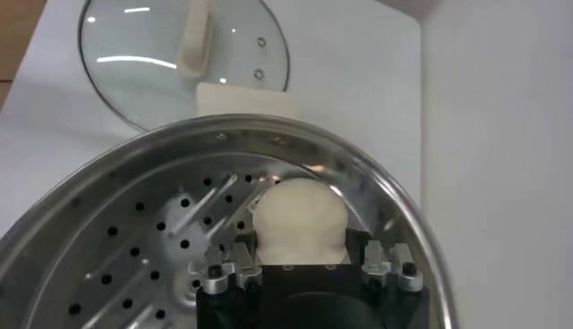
Q1. What depth does the camera see the spot at (445, 313) at? A rough figure will do. Say it as you would aloud.
A1. twenty-three centimetres

Q2. Could you tell me how far apart the spot at (390, 114) and the spot at (68, 27) really are? A rough figure will do. Say it as you would aloud.
A2. forty-nine centimetres

Q3. Estimate depth: the spot at (554, 301). A rough figure will do. Say it as you would aloud.
A3. thirty-two centimetres

Q4. Distance of the spot at (476, 146) from camera < 20 centimetres? Return a boolean.
A4. false

